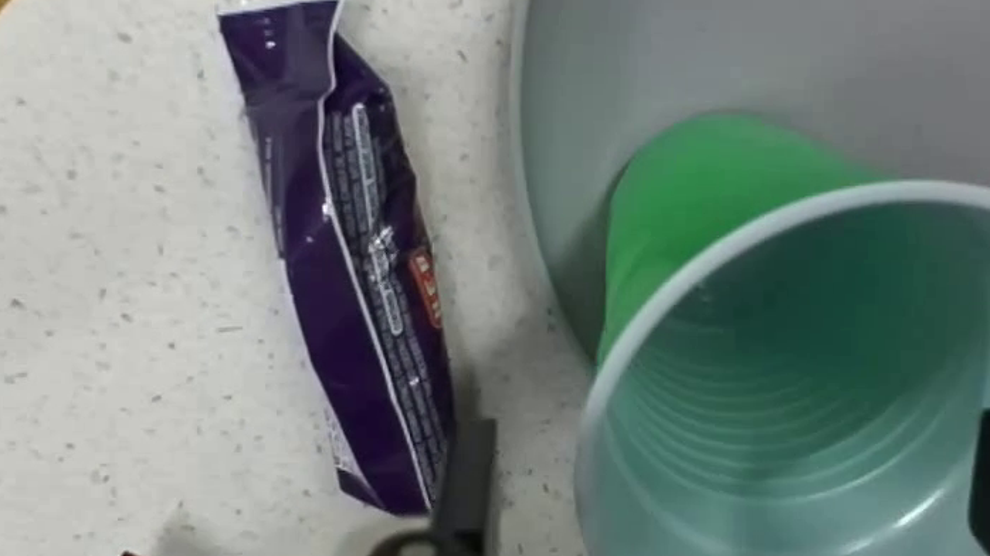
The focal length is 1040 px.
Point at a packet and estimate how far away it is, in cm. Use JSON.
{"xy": [339, 179], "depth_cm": 23.1}
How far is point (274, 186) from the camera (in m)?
0.239
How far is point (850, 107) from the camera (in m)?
0.258
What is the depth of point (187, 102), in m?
0.253
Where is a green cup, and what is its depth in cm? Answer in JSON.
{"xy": [850, 307], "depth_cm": 23.9}
